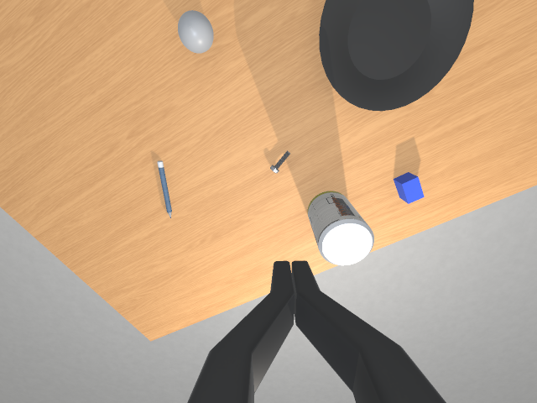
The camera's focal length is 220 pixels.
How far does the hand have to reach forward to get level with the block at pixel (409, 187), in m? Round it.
approximately 0.24 meters

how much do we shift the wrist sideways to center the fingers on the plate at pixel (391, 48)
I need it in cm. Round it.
15 centimeters to the right

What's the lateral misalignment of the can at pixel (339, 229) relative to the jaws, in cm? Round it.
8 centimeters to the right

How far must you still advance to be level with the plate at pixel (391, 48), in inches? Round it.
approximately 10 inches

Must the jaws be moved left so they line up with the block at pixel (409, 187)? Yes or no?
no

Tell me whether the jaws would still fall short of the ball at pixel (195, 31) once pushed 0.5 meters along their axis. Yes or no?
no

